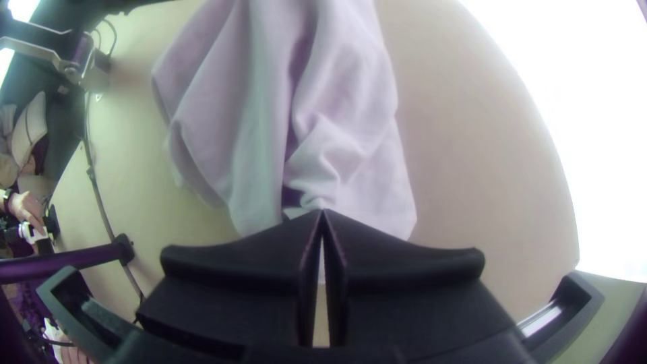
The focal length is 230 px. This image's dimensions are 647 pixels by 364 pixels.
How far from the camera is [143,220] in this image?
0.846 feet

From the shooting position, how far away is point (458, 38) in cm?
29.8

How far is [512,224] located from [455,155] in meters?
0.158

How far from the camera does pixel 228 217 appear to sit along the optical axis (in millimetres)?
259

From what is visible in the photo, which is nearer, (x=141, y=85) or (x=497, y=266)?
(x=497, y=266)

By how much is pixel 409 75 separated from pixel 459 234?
224mm

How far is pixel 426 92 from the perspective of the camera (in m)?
0.283

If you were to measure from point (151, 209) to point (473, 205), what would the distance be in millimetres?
451

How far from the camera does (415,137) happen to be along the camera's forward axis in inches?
10.78

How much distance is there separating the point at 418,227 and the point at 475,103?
0.197 metres

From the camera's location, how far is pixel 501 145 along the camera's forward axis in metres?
0.272

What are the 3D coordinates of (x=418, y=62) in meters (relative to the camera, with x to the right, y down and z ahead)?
(0.133, -0.130, 0.290)

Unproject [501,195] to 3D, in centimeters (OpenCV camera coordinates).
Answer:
(25.8, 6.0, 26.2)

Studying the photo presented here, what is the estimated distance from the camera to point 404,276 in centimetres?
3.7

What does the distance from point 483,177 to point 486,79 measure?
15.8 centimetres

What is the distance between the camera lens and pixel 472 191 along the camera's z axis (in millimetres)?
264

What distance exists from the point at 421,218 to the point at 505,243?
166mm

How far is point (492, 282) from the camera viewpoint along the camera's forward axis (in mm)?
242

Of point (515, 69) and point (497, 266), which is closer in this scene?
point (497, 266)

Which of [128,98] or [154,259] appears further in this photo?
[128,98]

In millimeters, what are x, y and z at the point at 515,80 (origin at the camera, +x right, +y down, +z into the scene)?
(339, -131, 289)
